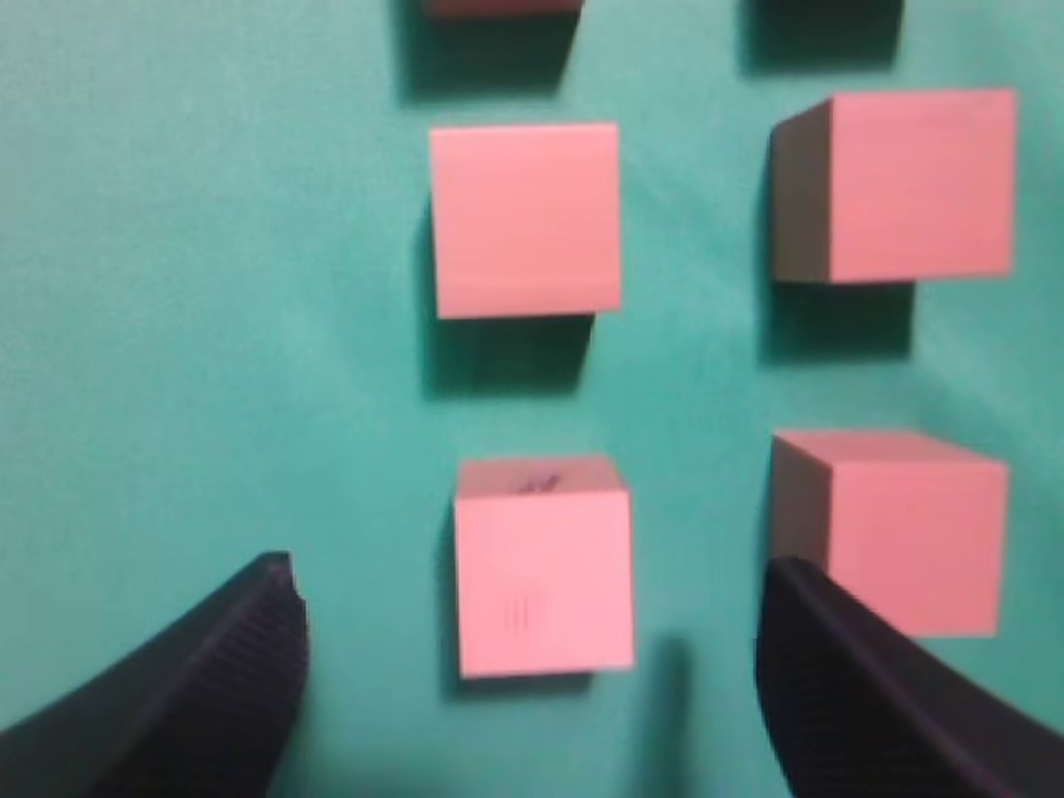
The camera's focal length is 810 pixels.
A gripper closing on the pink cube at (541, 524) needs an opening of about 3.0 centimetres.
